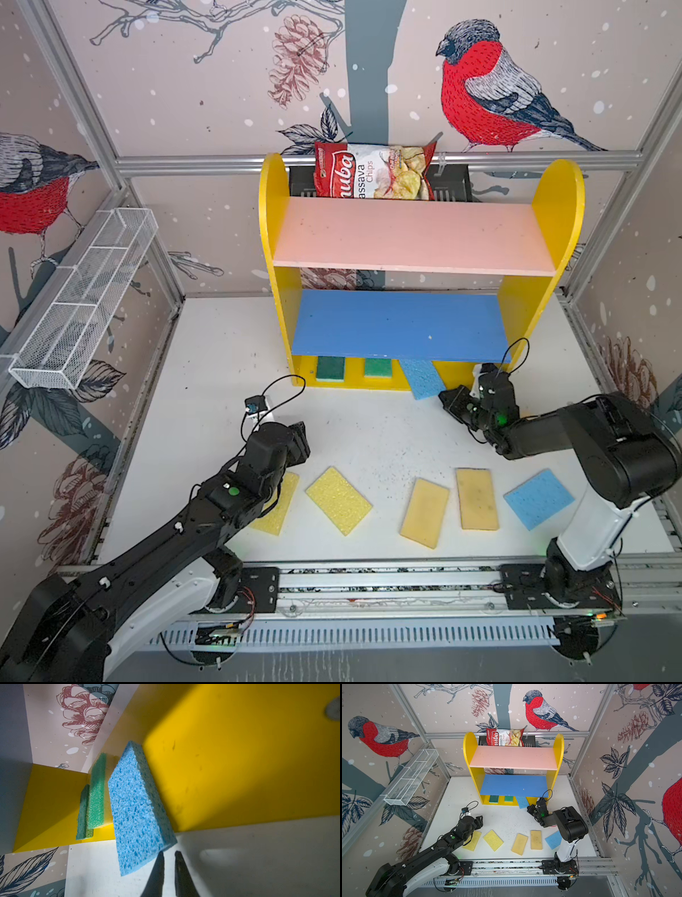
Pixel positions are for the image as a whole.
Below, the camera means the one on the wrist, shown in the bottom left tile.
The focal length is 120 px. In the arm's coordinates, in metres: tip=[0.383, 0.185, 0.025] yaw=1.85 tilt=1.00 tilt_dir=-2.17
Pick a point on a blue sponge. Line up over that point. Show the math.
Blue sponge: pixel (136, 809)
Going straight down, the gripper lands at: (174, 856)
Offset right in the picture: about -0.029 m
Offset up in the picture: about 0.035 m
Picture right, in the arm's axes = (cos(yaw), sin(yaw)) = (cos(1.85), sin(1.85)) = (-0.276, 0.961)
Picture up, in the arm's axes = (-sin(yaw), cos(yaw)) = (-0.961, -0.276)
Move = offset right * picture right + offset up * picture up = -0.029 * (-0.276, 0.961) + 0.035 * (-0.961, -0.276) = (-0.026, -0.038) m
Target = tip + move = (0.383, 0.185) + (-0.026, -0.038) = (0.357, 0.147) m
Distance to move = sqrt((-0.026)^2 + (-0.038)^2) = 0.046 m
Lined up already (within 0.02 m)? 0.046 >= 0.02, so no
